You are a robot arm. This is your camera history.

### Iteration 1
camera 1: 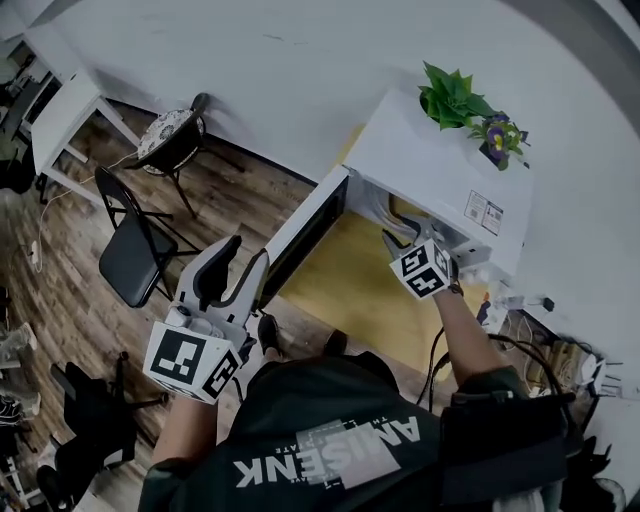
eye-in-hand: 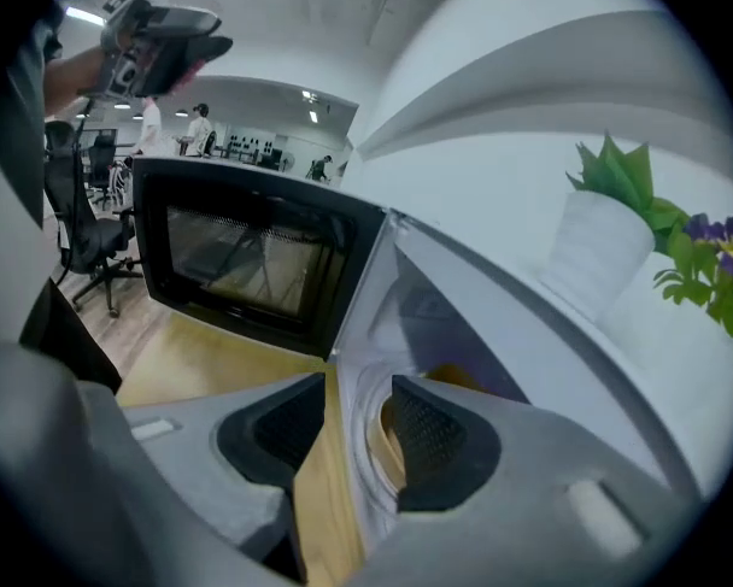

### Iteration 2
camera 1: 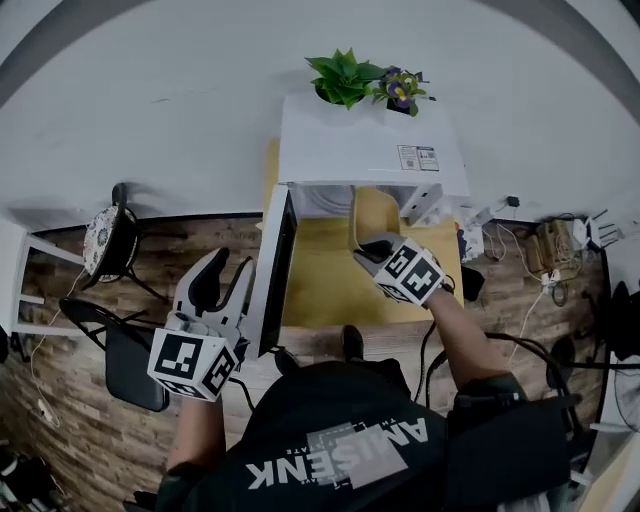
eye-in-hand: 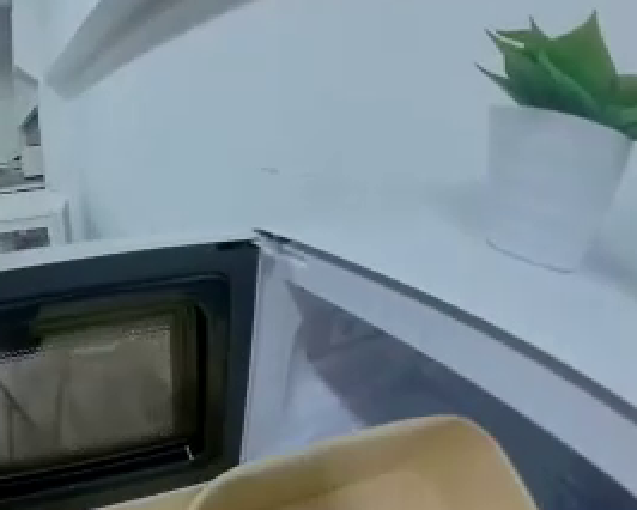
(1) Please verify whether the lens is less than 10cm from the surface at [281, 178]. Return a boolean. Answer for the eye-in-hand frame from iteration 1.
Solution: false
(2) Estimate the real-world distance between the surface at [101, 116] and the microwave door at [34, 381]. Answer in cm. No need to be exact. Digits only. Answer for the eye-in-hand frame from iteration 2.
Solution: 169
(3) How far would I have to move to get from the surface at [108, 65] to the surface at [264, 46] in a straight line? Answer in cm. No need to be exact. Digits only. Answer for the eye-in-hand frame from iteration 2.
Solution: 103
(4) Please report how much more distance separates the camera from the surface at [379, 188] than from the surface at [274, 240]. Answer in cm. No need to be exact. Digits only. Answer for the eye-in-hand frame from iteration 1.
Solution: 117
